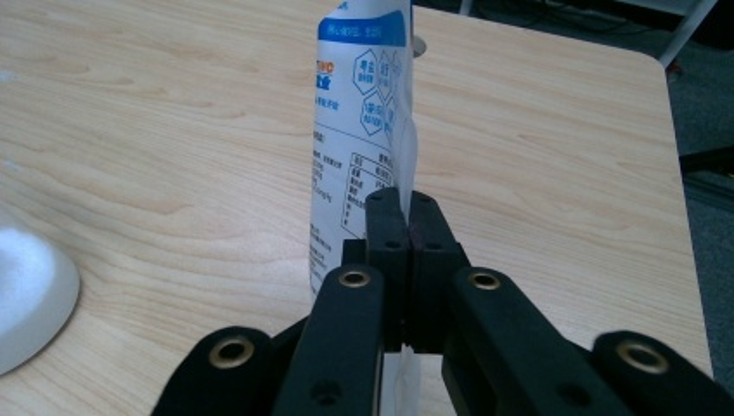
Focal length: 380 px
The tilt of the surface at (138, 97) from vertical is 90°.
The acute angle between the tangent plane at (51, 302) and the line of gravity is 4°.
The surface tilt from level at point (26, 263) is 39°.
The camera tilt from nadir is 36°.
